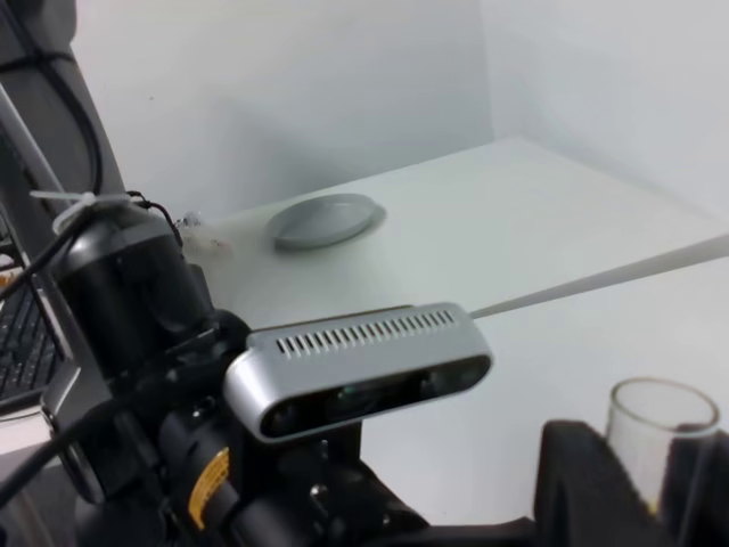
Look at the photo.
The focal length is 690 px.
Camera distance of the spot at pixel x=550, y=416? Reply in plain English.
About 596 millimeters.
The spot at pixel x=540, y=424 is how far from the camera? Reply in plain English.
Somewhere near 591 millimeters.
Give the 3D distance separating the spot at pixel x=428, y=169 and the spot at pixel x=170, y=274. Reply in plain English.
About 980 millimeters.
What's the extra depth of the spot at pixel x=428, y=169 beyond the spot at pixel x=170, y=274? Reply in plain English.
Approximately 930 millimeters.
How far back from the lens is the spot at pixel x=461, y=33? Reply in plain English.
That's 1326 millimeters.
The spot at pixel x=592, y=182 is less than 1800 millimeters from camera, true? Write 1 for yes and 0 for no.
1
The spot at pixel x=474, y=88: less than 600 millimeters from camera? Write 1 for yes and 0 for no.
0
